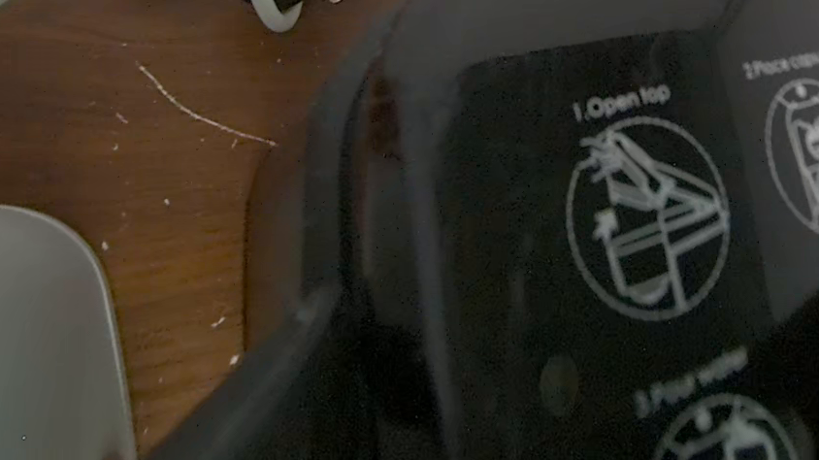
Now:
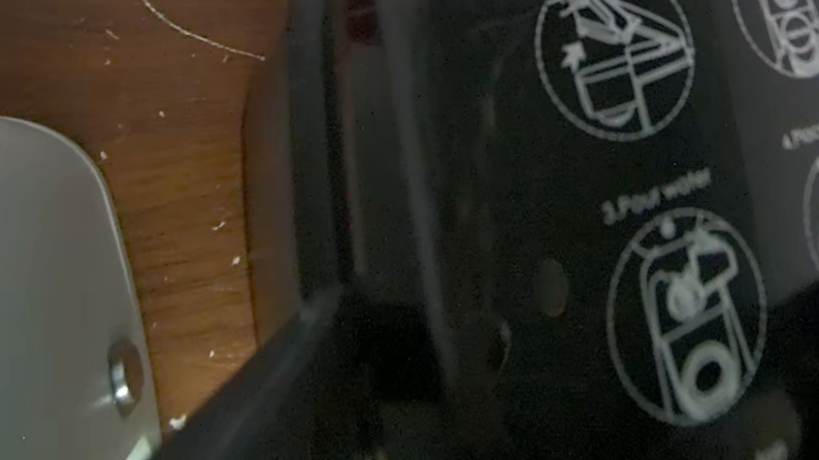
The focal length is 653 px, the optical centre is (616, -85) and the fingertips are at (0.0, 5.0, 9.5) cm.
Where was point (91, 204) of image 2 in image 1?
[90, 302]
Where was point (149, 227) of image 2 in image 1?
[147, 323]
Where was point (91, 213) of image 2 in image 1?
[89, 312]
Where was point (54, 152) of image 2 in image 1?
[56, 247]
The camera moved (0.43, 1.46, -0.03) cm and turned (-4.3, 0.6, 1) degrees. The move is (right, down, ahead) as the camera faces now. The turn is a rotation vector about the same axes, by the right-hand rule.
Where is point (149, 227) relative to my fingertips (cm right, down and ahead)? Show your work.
Same point in image 1: (147, 323)
Lens distortion: small
Corrected for the turn = (147, 323) rotated by (4.3, -0.6, -1) degrees = (164, 268)
Shift in y = 268 − 227 = 41 px
Pixels from centre = 268 − (-85) = 353 px
Depth = (focal length × move down − pixels from centre × move ahead) / shift = (653 × 1.46 − 353 × (-0.03)) / 41 = (953.38 − (-10.59)) / 41 = 963.97 / 41 = 23.5 cm
Right of the camera ≈ -16.8 cm
Down from the camera ≈ 10.5 cm
Offset = (right, down, depth) − fingertips = (-16.8, 10.5, 23.5) − (0.0, 5.0, 9.5) = (-16.8, 5.5, 14.0) cm
Between the fingers? no
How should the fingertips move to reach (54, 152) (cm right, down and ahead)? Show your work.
Same point in image 1: (56, 247)
Lens distortion: small, but non-square pixels can throw off triangulation
Depth by eye ≈ 22.3 cm
Right of the camera ≈ -19.3 cm
Down from the camera ≈ 7.5 cm
Offset = (right, down, depth) − fingertips = (-19.3, 7.5, 22.3) − (0.0, 5.0, 9.5) = (-19.3, 2.5, 12.8) cm
Between the fingers? no
